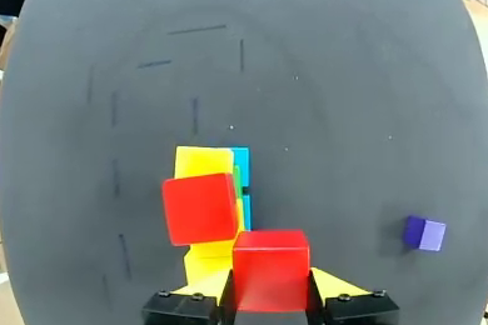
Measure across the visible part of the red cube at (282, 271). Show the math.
Actual size: about 3.2 cm
Edge pixels: (232, 273), (310, 270)
Size in the image = sqrt((310 - 232)^2 + (273 - 270)^2) = 78 px
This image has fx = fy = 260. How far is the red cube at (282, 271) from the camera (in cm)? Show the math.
Distance = focal length * actual size / size in the image = 260 * 3.2 / 78 = 10.7 cm
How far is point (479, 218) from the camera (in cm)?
25.5
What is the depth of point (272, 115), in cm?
23.3
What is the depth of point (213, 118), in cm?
22.9
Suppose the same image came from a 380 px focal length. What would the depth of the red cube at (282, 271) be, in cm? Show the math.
Distance = focal length * actual size / size in the image = 380 * 3.2 / 78 = 15.6 cm
